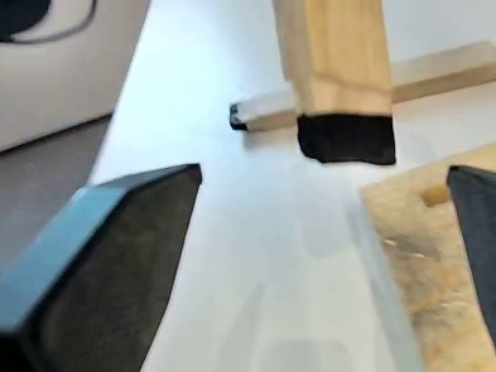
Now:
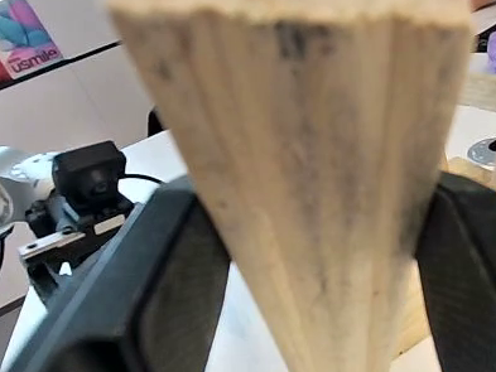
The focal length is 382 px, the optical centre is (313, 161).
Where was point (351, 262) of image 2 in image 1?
moved
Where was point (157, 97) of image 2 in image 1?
moved
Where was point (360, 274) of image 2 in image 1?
moved
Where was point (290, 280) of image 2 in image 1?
moved
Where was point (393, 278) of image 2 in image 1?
moved
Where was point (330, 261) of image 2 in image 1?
moved
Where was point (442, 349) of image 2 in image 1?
on the gripper
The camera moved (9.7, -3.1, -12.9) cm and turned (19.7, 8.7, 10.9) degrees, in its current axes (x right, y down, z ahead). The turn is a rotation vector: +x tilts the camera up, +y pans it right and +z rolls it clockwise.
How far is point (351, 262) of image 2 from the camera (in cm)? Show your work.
In image 1: it moved, so can't triangulate
Estimated depth ≈ 8.0 cm
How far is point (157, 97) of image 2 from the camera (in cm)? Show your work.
In image 1: it moved, so can't triangulate
Estimated depth ≈ 5.7 cm
